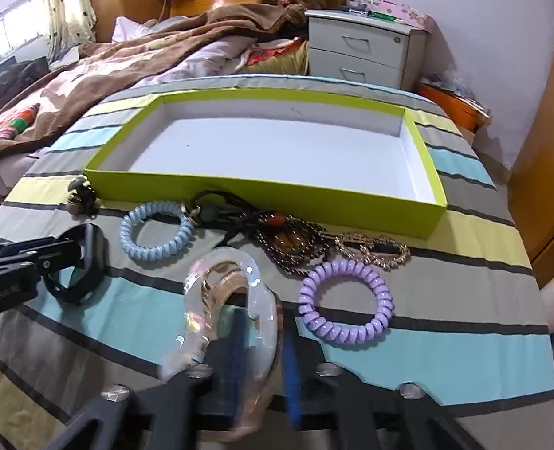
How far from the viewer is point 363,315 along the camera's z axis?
14.1cm

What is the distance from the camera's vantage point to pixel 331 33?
2.729 ft

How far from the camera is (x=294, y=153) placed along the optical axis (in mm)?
238

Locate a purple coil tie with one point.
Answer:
[345,302]

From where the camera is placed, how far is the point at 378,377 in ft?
0.387

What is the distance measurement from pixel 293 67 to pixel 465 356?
1094mm

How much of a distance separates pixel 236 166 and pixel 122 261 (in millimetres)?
119

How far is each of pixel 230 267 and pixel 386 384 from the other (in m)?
0.101

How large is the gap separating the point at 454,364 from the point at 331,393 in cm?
10.5

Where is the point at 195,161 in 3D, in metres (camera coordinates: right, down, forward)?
(-0.072, -0.058, 0.232)

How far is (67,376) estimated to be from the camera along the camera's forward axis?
0.107 m

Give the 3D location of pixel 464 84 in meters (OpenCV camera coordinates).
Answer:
(0.873, -0.669, 0.921)

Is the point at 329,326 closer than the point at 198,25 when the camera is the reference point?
Yes

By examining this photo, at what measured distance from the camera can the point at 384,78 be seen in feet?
2.776

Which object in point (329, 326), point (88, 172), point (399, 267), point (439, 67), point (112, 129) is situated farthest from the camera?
point (439, 67)

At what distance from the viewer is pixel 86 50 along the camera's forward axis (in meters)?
1.351

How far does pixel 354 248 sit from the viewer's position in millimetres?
172

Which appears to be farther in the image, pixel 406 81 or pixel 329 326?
pixel 406 81
